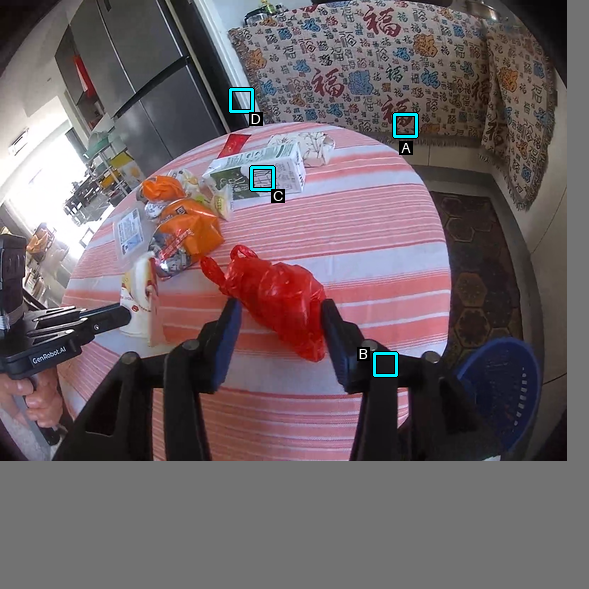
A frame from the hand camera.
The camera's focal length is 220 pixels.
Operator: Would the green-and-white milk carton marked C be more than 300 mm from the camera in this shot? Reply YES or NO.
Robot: NO
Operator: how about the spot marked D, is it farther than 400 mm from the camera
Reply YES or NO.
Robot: YES
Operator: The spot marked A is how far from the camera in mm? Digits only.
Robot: 572
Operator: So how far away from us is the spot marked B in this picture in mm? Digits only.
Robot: 62
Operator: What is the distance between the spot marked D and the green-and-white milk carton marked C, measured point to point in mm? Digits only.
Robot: 627
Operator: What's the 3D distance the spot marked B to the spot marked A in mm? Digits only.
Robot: 784
